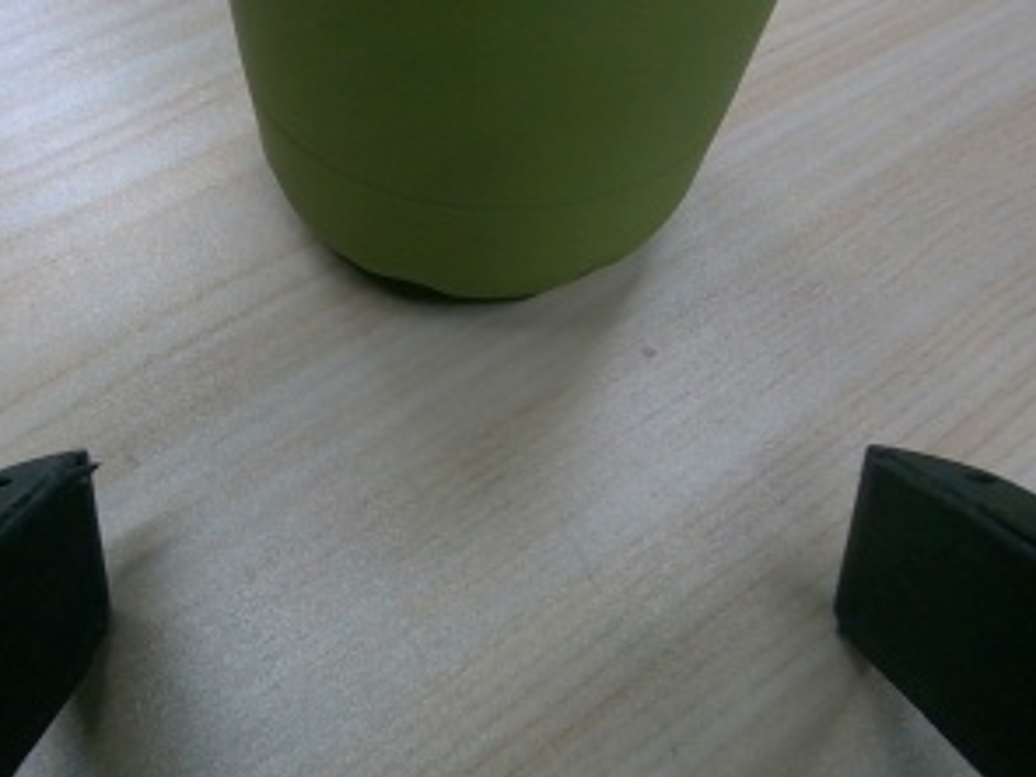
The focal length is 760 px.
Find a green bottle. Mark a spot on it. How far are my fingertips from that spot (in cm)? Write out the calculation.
Where the fingertips would meet: at (474, 470), depth ≈ 11.4 cm
Green bottle: at (488, 131), depth ≈ 8.5 cm
Forward = object depth − fingertip depth = 8.5 − 11.4 = -2.9 cm
Right of the fingertips ≈ -0.1 cm
Down from the fingertips ≈ -4.0 cm
Distance = √(forward² + right² + down²) = √((-2.9)² + (-0.1)² + (-4.0)²) = 4.9 cm
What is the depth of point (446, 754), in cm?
9.0
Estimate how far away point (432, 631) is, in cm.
9.6
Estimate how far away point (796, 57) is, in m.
0.15
